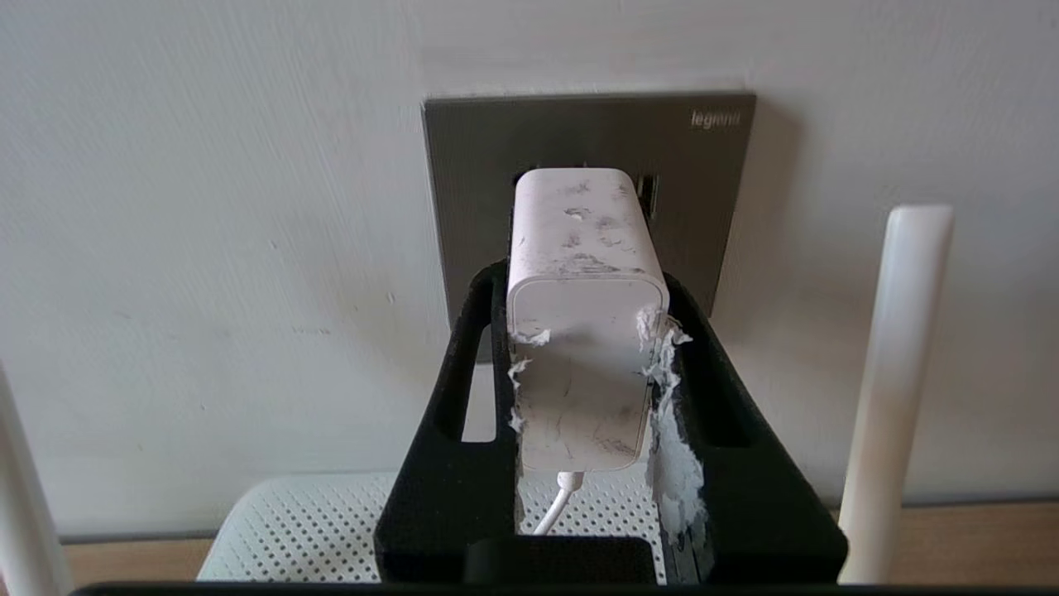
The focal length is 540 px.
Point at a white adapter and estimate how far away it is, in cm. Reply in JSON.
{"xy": [586, 284], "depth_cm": 9.7}
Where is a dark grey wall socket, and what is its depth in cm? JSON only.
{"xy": [667, 137], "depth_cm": 14.8}
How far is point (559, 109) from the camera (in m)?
0.142
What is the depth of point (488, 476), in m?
0.077
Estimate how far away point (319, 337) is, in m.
0.197
